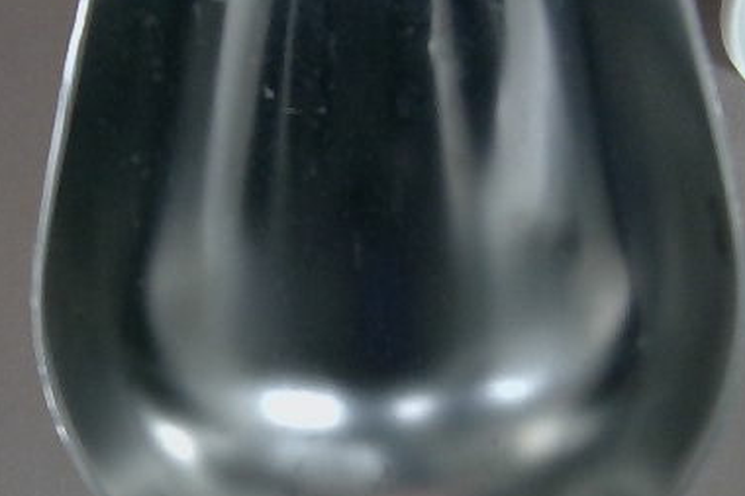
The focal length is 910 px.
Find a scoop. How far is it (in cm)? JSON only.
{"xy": [383, 300], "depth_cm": 9.5}
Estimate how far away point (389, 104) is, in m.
0.09
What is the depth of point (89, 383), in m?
0.11
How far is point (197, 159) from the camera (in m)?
0.10
